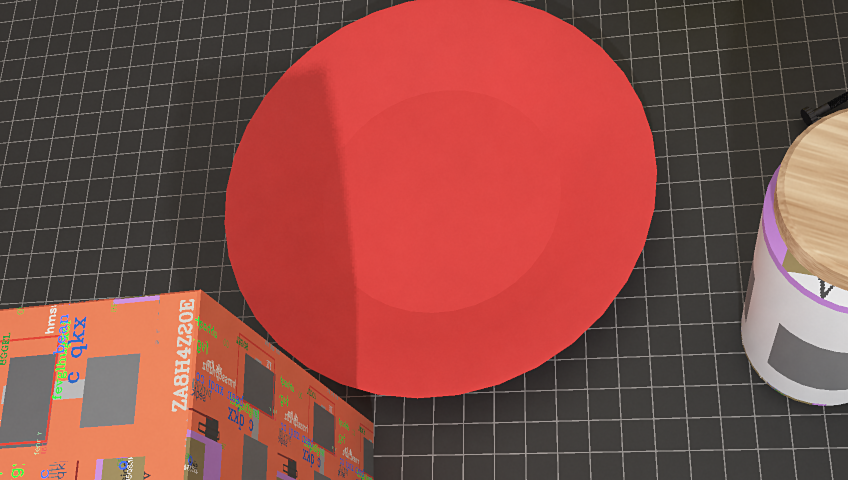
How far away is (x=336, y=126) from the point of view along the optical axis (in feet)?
1.707

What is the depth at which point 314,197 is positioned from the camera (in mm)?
509

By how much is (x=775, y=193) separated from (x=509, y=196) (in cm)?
18.8

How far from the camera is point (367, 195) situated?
0.505 metres

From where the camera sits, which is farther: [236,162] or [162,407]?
[236,162]

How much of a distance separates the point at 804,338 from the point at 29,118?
435 mm

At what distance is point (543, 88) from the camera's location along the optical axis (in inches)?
19.64

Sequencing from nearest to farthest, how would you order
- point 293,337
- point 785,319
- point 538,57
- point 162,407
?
point 162,407, point 785,319, point 293,337, point 538,57

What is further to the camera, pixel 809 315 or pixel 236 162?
pixel 236 162

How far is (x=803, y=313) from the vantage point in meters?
0.330

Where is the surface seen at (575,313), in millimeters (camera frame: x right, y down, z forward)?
(66, 32, 443)

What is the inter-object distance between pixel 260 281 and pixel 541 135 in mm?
153

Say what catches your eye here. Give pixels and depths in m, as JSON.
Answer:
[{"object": "plate", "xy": [440, 197], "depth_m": 0.495}]

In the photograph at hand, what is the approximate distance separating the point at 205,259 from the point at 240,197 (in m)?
0.040

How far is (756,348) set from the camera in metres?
0.405

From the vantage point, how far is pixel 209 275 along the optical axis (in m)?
0.513

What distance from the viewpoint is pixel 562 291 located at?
454 mm

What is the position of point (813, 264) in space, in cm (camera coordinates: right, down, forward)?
(11.5, 0.7, 30.0)
